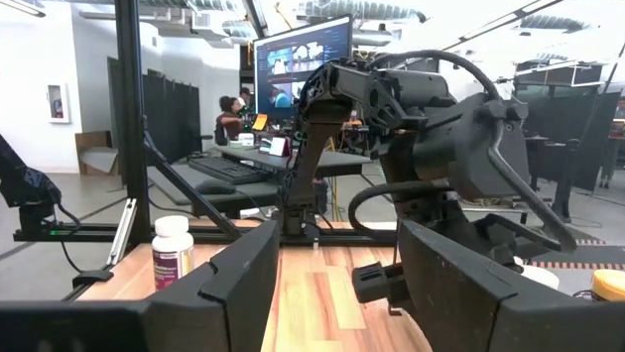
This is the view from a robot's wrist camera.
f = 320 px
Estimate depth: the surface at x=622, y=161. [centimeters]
Around 426 cm.
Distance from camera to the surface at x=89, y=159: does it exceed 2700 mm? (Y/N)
Y.
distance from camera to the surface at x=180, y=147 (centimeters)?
Around 455 cm.
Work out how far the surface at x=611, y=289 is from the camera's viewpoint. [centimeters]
Around 28 cm.
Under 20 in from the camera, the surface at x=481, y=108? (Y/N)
Y.
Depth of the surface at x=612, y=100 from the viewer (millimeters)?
Around 3218 mm.
